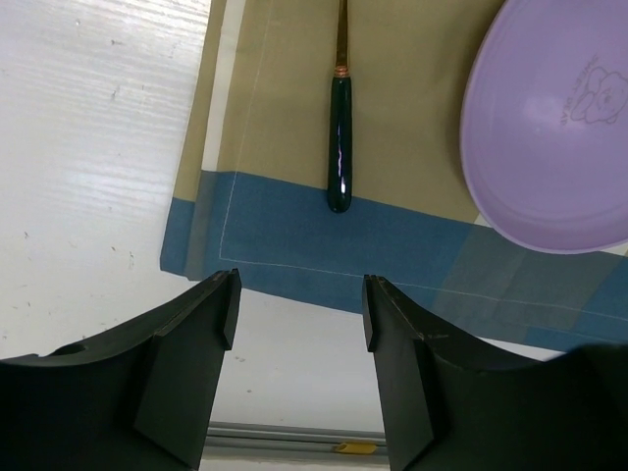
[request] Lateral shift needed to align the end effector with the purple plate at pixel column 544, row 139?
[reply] right: 15.0 cm
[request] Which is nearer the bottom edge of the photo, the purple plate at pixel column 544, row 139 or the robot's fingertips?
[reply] the robot's fingertips
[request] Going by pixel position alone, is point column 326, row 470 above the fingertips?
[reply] no
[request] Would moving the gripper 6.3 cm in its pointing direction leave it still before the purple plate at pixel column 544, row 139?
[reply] yes
